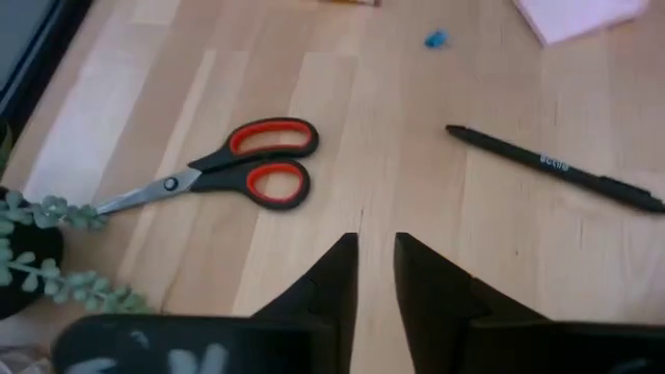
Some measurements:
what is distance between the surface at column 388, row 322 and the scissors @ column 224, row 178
About 6.0 inches.

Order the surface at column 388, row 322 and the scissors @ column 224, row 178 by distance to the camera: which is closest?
The surface at column 388, row 322 is closest.

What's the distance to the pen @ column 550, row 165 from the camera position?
It's 8.8 inches away.

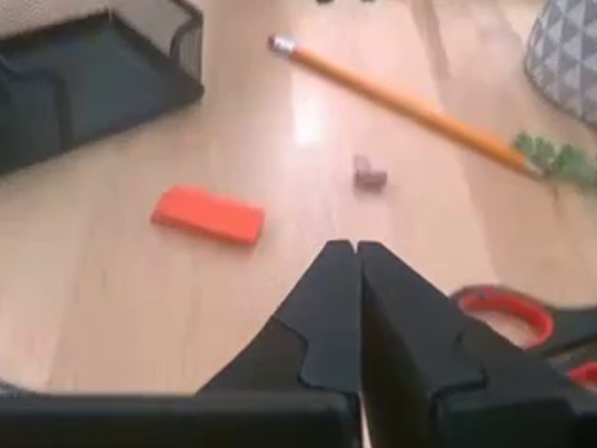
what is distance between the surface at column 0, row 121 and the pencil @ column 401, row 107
About 8.7 inches.

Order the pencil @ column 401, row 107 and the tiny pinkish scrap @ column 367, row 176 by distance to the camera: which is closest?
The tiny pinkish scrap is closest.

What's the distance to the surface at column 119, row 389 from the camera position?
It's 9.0 inches away.

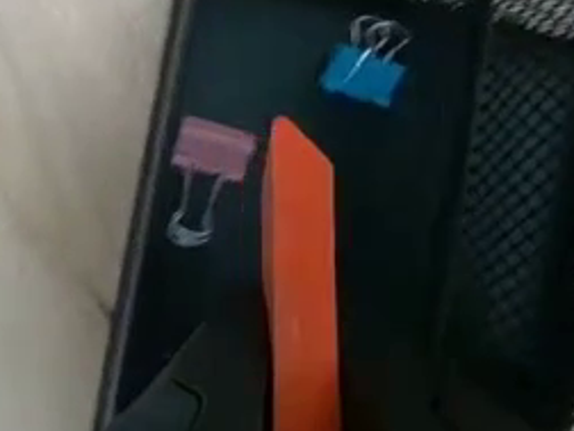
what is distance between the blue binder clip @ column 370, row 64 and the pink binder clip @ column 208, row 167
About 1.7 inches.

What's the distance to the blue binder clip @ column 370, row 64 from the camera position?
It's 6.3 inches away.

